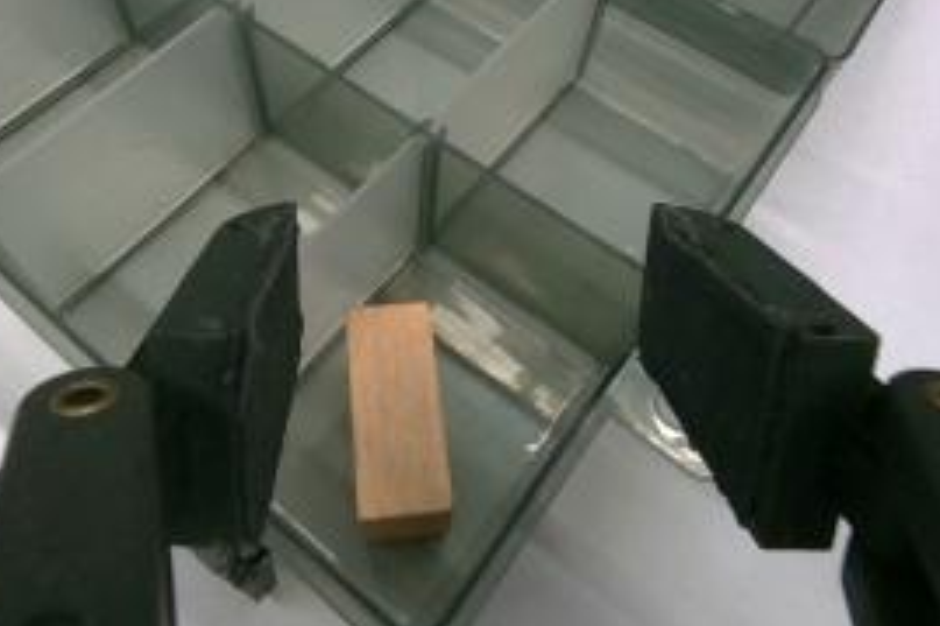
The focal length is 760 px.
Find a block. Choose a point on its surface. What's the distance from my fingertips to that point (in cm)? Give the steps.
Where the fingertips would meet: at (467, 260), depth: about 11.2 cm
Block: at (396, 421), depth: about 11.5 cm
Forward = object depth - fingertip depth = 11.5 - 11.2 = 0.3 cm
Right of the fingertips: about -1.0 cm
Down from the fingertips: about 2.5 cm
Straight-line distance = sqrt(forward^2 + right^2 + down^2) = sqrt(0.3^2 + (-1.0)^2 + 2.5^2) = 2.7 cm
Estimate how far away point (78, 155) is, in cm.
13.6
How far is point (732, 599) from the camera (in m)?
0.132
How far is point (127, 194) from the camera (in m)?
0.153
